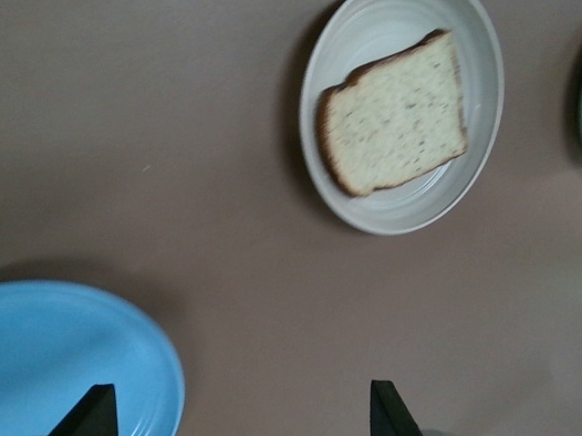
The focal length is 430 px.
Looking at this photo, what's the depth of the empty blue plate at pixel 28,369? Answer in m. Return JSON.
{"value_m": 0.271}

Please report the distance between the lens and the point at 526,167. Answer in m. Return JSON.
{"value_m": 0.460}

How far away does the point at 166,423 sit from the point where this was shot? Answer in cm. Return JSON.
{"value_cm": 31.9}

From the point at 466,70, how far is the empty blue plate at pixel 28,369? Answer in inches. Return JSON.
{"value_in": 16.1}

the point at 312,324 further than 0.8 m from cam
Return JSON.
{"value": false}

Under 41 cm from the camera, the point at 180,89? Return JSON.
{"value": true}

